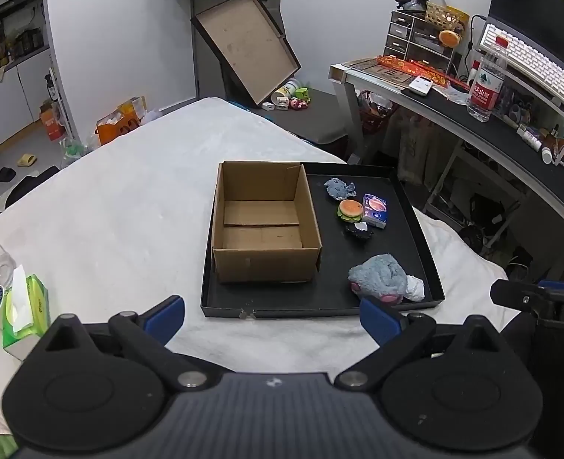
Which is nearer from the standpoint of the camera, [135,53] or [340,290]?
[340,290]

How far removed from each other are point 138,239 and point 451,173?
3.385 feet

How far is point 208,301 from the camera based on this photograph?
39.6 centimetres

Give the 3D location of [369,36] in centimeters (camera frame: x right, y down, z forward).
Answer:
(33.4, -71.5, 80.6)

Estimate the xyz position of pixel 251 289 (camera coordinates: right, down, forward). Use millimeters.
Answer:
(-46, 92, 416)

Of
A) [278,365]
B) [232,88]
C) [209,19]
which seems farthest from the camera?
[232,88]

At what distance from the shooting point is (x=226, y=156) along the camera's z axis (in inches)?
25.53

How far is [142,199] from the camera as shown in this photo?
1.751ft

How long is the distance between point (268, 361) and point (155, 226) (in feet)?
1.061

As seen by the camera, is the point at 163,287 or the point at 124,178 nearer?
the point at 163,287

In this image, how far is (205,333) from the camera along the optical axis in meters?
0.362

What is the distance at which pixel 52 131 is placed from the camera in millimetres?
1442

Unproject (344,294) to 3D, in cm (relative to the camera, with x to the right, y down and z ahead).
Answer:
(10.0, 10.3, 42.4)

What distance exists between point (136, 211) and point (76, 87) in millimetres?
1243

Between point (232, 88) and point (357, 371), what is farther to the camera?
point (232, 88)

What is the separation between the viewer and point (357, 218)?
0.500 metres

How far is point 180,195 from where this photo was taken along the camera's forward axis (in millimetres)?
548

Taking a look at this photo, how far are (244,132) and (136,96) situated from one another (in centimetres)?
115.1

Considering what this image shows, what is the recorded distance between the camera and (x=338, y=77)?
22.07 inches

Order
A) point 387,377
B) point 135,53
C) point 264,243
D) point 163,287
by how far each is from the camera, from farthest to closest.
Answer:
point 135,53 → point 264,243 → point 163,287 → point 387,377

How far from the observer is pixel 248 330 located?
14.69 inches

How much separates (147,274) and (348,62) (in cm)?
64.6

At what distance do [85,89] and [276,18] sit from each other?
3.603 feet
